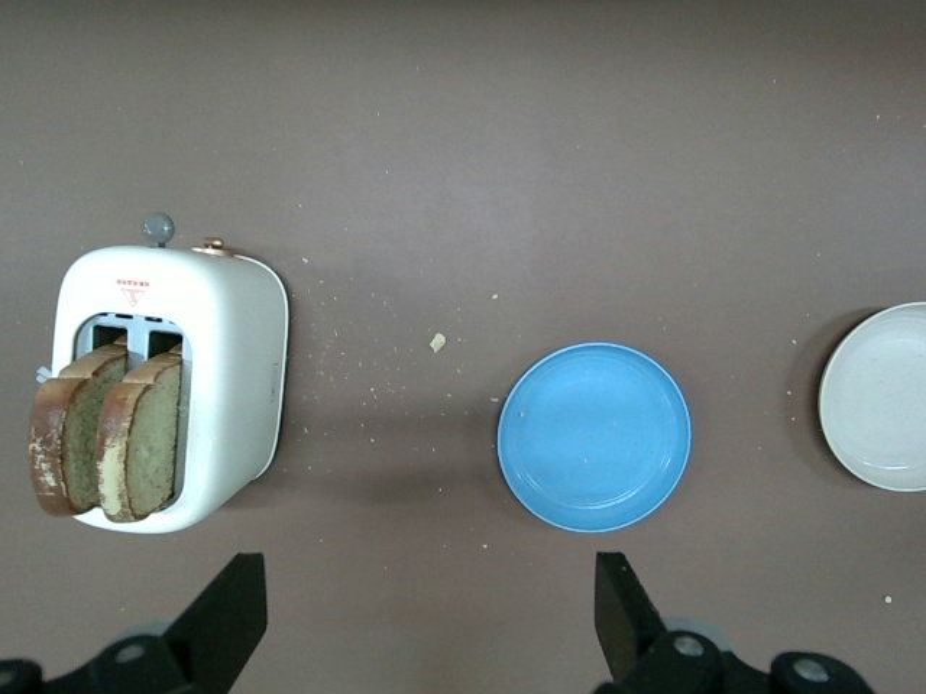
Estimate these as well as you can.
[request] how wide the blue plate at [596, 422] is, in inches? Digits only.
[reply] 7.7
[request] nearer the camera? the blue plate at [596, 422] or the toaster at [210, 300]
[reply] toaster
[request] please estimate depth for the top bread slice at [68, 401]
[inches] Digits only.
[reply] 14.0
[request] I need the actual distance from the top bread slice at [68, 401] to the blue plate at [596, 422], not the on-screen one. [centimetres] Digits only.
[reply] 45.5
